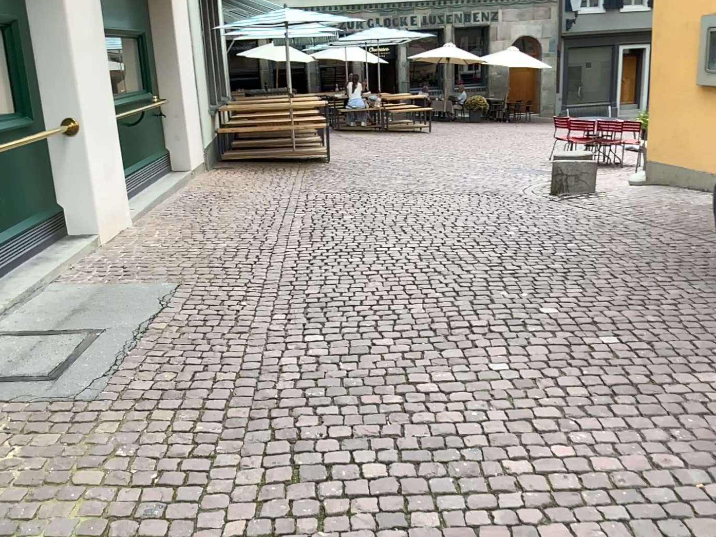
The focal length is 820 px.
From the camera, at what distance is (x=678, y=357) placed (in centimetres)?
400

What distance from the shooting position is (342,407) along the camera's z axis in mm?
3539

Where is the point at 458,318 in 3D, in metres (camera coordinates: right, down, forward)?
(0.57, 0.29, 4.65)

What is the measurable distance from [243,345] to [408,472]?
5.30 ft

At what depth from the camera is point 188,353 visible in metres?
4.23

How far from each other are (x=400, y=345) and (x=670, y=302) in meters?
1.71

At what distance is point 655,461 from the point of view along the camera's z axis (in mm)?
2981

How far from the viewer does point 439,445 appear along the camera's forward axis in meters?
3.16

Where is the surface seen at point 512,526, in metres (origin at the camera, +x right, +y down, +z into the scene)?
(0.49, 0.83, 2.60)

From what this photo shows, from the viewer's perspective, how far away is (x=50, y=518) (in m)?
2.70

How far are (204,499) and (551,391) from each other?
64.2 inches

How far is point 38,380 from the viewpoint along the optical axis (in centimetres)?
388

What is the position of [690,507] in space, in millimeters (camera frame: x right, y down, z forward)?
(1084, 781, 2670)

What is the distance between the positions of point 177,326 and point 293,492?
2003mm

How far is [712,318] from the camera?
14.9 ft

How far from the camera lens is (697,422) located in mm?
3283
